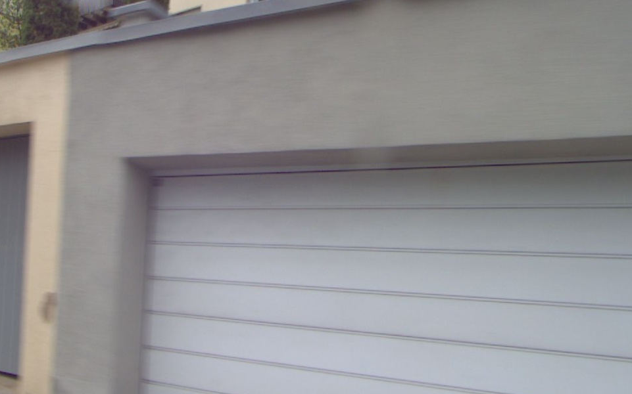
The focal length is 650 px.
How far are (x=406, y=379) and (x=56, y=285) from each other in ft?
9.17

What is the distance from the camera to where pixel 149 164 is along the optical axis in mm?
4805

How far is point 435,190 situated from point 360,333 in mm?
990

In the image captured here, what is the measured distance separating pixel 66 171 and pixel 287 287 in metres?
2.01

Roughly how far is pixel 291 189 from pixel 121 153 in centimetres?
130

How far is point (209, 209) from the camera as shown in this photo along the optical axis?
4.86 meters

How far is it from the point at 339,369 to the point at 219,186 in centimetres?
155

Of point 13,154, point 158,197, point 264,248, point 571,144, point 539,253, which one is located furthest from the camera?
point 13,154

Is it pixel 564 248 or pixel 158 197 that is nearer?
pixel 564 248

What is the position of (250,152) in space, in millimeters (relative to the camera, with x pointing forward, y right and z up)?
(4298, -433, 285)

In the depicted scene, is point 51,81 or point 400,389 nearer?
point 400,389

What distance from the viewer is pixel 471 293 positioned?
4.06 m

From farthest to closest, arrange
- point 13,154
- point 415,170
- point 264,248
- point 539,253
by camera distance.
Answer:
point 13,154 > point 264,248 > point 415,170 > point 539,253

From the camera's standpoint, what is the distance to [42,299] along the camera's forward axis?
498 centimetres

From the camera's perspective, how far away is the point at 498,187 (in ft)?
13.4

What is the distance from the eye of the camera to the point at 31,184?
18.3ft

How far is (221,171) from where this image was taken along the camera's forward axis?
480 cm

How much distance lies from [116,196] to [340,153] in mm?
1748

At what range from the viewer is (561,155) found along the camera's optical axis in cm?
386

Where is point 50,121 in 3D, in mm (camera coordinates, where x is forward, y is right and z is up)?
(5138, -2157, 608)

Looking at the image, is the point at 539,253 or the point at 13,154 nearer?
the point at 539,253

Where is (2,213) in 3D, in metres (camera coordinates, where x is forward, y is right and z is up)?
(5.85, -2.98, -0.13)

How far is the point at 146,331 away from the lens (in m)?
4.87
